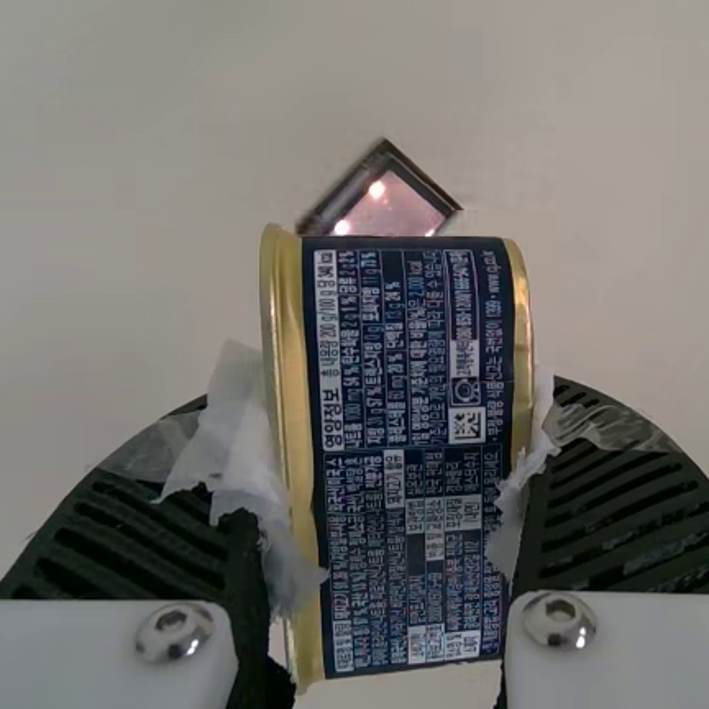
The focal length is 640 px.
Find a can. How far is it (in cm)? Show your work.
Pixel: (397, 337)
Endpoints: (391, 238), (416, 667)
Size in pixels = sqrt((416 - 391)**2 + (667 - 238)**2) = 430 px
Physical size ~ 7.8 cm
Distance = focal length * physical size / size in pixels = 640 * 7.8 / 430 = 11.6 cm
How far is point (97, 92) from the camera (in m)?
0.294
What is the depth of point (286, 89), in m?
0.298
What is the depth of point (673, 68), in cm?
30.9
